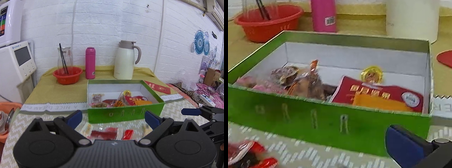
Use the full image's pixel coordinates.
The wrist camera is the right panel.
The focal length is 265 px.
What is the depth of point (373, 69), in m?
0.431
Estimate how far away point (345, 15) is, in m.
0.717
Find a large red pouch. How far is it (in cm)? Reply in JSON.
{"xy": [379, 94], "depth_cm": 34.5}
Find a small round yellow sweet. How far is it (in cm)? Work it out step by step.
Location: (371, 74)
Endpoints: (359, 75), (383, 75)
Span in pixels = 383 − 359 = 24 px
Actual span ≈ 3.9 cm
Distance from the camera = focal length × actual span ÷ span in pixels = 265 × 3.9 ÷ 24 = 43.1 cm
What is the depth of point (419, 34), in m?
0.555
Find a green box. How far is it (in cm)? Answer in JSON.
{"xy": [322, 117], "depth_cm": 29.1}
